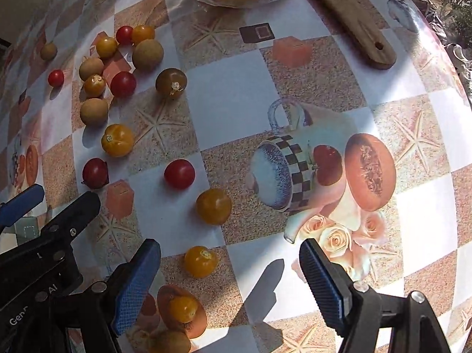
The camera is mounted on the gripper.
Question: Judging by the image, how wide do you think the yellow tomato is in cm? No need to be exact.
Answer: 2 cm

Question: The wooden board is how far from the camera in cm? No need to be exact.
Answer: 12 cm

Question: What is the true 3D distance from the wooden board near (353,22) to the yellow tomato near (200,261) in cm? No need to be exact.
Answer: 22 cm

